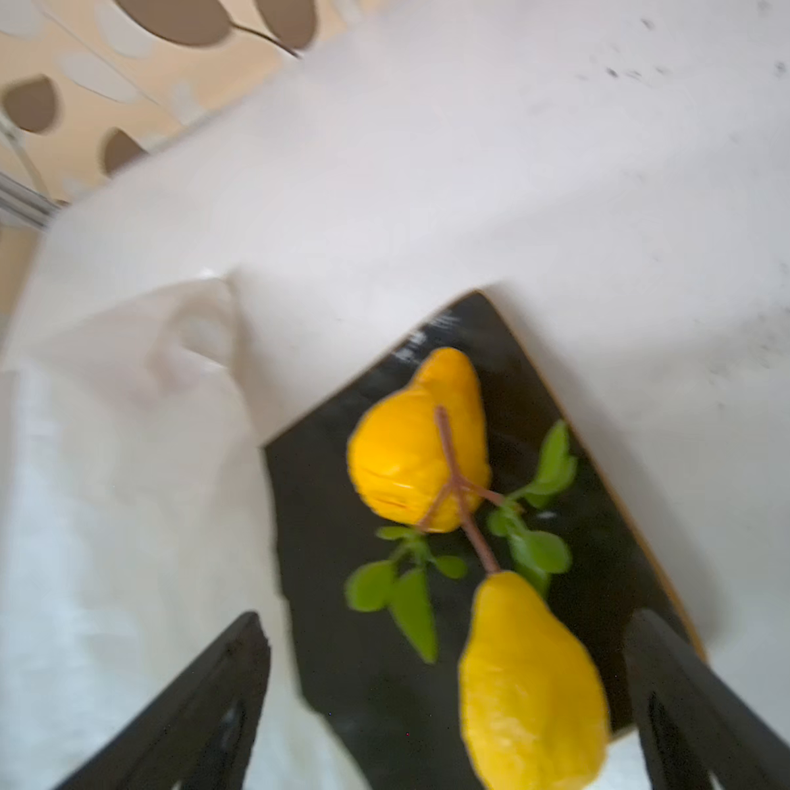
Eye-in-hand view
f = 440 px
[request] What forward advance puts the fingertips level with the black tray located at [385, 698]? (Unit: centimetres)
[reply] Around 6.8 centimetres.
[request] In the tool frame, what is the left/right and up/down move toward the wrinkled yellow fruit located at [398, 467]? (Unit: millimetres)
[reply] Left: 17 millimetres and down: 23 millimetres.
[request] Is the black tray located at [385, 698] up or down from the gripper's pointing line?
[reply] Down.
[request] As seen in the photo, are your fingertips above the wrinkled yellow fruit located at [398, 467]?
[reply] No.
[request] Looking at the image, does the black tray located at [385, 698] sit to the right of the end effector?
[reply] No.
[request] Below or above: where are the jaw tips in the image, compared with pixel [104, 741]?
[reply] Above.
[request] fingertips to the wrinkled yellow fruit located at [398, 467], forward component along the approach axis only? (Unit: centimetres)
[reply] Around 9.1 centimetres.
